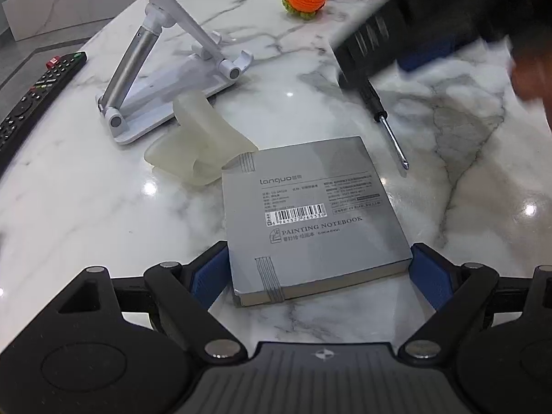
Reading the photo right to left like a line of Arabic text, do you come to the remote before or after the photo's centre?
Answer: after
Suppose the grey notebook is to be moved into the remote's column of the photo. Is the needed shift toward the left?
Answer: yes
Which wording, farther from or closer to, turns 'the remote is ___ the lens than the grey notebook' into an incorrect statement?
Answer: closer to
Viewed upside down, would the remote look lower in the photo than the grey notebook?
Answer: yes
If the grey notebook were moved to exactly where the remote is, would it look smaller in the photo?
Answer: yes
